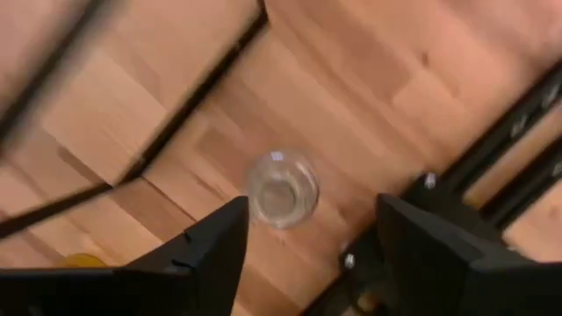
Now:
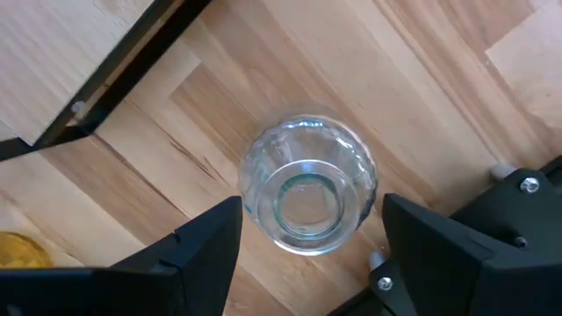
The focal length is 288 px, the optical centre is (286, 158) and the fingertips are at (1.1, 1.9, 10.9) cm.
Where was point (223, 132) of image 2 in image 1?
[229, 168]
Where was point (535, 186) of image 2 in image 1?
[433, 183]
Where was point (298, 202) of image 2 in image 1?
[274, 199]
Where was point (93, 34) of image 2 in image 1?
[149, 115]
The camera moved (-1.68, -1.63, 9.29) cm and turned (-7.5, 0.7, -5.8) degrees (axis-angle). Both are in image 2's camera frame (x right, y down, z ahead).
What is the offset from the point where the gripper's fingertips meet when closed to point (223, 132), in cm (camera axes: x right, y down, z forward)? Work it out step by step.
Match in image 1: (229, 168)
Lens distortion: small
Without the rotation = (229, 168) rotated by (7.5, -0.7, 5.8) degrees = (226, 124)
Parallax in y = 124 - 132 = -8 px, too small to triangulate
Estimated depth ≈ 18.8 cm
Right of the camera = (x - centre x) * depth / focal length = (223 - 286) * 18.8 / 288 = -4.1 cm
Down from the camera = (y - centre y) * depth / focal length = (132 - 158) * 18.8 / 288 = -1.7 cm
From the fingertips = (right, down, depth) - fingertips = (-4.1, -1.7, 18.8) - (1.1, 1.9, 10.9) = (-5.2, -3.6, 7.9) cm
Between the fingers? no
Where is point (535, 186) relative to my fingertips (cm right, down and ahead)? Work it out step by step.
Match in image 1: (433, 183)
Lens distortion: small
Without the rotation = (433, 183) rotated by (7.5, -0.7, 5.8) degrees = (426, 160)
Parallax in x = 426 - 535 = -109 px
Pixels from centre = 426 - 286 = 140 px
Depth = (focal length * move right - pixels from centre * move ahead) / parallax = (288 * (-1.68) - 140 * 9.29) / (-109) = (-483.84 - 1300.6) / (-109) = -1784.44 / (-109) = 16.4 cm
Right of the camera ≈ 14.4 cm
Down from the camera ≈ 1.6 cm
From the fingertips = (right, down, depth) - fingertips = (14.4, 1.6, 16.4) - (1.1, 1.9, 10.9) = (13.3, -0.3, 5.5) cm
Between the fingers? no
